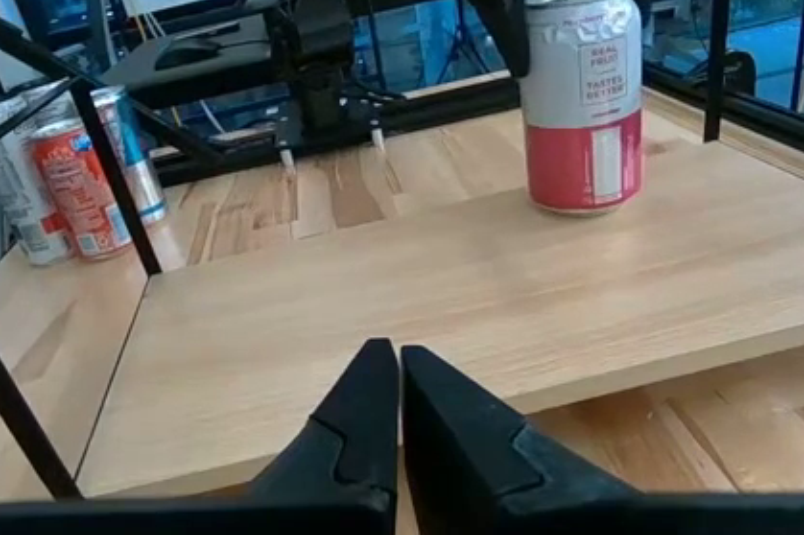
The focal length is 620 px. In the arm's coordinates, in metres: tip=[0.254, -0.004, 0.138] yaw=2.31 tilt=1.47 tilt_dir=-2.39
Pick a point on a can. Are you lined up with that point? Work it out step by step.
Can: pixel (580, 87)
Going straight down, the gripper lands: below the picture
Gap right in the picture ≈ 0.108 m
Gap up in the picture ≈ 0.246 m
Picture right, in the arm's axes = (cos(yaw), sin(yaw)) = (cos(2.31), sin(2.31)) = (-0.674, 0.739)
Picture up, in the arm's axes = (-sin(yaw), cos(yaw)) = (-0.739, -0.674)
Move = gap right × picture right + gap up × picture up = 0.108 × (-0.674, 0.739) + 0.246 × (-0.739, -0.674) = (-0.255, -0.086) m
Goal = tip + move = (0.254, -0.004) + (-0.255, -0.086) = (-0.001, -0.090) m
Distance to move = √((-0.255)² + (-0.086)²) = 0.269 m
Lined up (within 0.02 m)? 0.269 ≥ 0.02, so no
